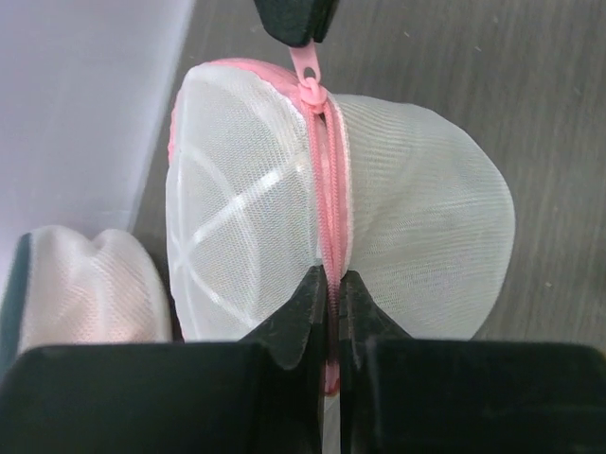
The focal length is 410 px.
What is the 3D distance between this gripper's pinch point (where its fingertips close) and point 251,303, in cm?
3.5

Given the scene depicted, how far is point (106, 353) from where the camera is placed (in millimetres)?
35

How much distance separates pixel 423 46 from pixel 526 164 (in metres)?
0.12

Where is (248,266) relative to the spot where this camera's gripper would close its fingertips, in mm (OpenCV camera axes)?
(-31, -4, 10)

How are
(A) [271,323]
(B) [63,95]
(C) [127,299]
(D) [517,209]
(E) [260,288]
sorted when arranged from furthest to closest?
1. (B) [63,95]
2. (C) [127,299]
3. (D) [517,209]
4. (E) [260,288]
5. (A) [271,323]

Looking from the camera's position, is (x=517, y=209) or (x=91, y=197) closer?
(x=517, y=209)

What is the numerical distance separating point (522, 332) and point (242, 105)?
0.655ft

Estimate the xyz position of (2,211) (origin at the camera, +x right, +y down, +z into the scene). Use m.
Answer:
(-0.272, -0.014, 0.394)

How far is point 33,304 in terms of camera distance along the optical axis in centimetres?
31.7

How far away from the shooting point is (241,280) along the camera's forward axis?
16.2 centimetres

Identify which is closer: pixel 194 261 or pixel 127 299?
pixel 194 261

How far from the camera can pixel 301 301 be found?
0.11 meters

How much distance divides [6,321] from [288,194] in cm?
27.0

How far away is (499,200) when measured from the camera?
196mm

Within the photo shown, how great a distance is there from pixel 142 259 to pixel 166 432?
353 millimetres

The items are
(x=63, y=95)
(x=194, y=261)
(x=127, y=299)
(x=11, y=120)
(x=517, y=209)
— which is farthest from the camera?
(x=63, y=95)

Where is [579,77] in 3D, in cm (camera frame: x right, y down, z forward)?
(16.6, -9.0, 23.1)

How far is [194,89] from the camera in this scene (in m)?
0.17

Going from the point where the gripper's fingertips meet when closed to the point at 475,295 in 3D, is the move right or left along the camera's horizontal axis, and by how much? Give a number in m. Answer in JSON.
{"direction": "right", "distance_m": 0.071}

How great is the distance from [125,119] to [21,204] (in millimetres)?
132

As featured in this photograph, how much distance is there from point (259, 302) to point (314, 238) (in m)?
0.04

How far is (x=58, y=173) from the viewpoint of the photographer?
1.386 ft

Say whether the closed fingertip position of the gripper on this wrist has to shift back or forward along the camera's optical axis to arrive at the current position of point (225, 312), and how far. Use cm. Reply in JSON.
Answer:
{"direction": "forward", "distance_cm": 2.3}

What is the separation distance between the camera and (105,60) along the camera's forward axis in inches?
17.08

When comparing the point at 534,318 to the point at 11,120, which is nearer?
the point at 534,318

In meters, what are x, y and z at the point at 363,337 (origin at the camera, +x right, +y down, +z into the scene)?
(0.012, 0.023, 0.083)

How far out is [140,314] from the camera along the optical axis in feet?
1.13
